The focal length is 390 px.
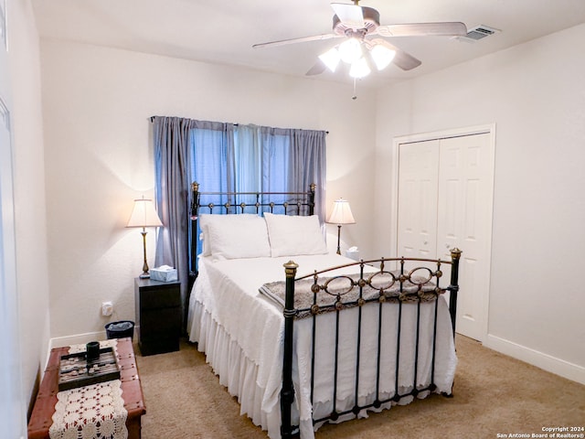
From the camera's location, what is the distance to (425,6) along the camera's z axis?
2680 millimetres

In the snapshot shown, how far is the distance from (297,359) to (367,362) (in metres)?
0.52

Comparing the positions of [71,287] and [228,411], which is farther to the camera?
[71,287]

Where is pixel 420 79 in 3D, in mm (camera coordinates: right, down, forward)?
(1414, -1545, 4305)

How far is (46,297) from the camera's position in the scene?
3.18 meters

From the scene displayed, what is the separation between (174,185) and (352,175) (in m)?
2.18

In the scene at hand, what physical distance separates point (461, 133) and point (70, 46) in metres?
3.66

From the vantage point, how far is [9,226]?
84cm

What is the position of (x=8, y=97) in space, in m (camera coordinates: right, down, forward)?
(-0.64, -0.27, 0.88)

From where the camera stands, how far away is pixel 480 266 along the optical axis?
147 inches

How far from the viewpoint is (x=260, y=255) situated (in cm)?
364

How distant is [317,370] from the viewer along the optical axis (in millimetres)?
2225

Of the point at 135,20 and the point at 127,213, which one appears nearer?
the point at 135,20

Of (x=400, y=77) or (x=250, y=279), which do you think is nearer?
(x=250, y=279)

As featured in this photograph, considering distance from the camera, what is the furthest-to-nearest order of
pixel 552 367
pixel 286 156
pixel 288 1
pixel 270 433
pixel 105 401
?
pixel 286 156, pixel 552 367, pixel 288 1, pixel 270 433, pixel 105 401

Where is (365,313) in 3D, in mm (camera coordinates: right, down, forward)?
(438, 565, 2357)

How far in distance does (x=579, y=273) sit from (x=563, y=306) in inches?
11.8

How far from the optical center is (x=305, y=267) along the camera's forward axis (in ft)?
10.6

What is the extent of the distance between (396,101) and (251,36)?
2121mm

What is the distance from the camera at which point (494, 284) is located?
3.58 meters

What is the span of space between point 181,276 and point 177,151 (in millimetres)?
1200

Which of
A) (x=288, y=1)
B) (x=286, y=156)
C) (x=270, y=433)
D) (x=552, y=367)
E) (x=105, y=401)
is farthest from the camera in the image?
(x=286, y=156)

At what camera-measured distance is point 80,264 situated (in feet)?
11.5
